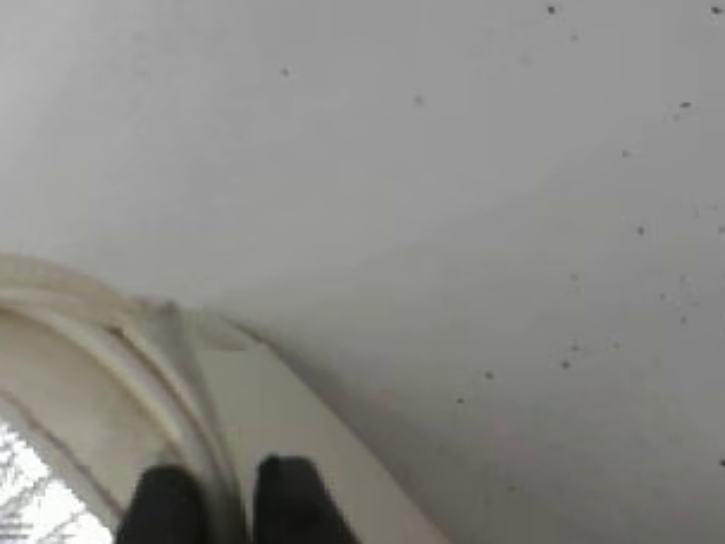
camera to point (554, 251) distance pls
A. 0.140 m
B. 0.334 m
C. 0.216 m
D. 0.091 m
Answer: C
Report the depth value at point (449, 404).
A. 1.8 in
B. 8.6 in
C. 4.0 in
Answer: B
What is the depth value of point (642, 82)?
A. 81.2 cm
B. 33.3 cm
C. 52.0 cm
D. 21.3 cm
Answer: D
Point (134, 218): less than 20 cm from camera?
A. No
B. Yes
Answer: A
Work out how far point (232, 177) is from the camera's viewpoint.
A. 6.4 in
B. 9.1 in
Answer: B
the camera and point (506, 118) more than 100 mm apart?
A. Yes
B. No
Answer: A
